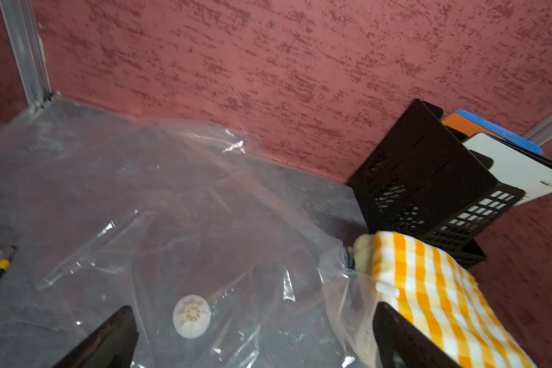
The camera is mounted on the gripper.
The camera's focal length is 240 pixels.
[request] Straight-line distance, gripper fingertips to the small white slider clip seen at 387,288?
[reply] around 37.4 cm
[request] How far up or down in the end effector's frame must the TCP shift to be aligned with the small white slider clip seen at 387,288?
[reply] down 22.9 cm
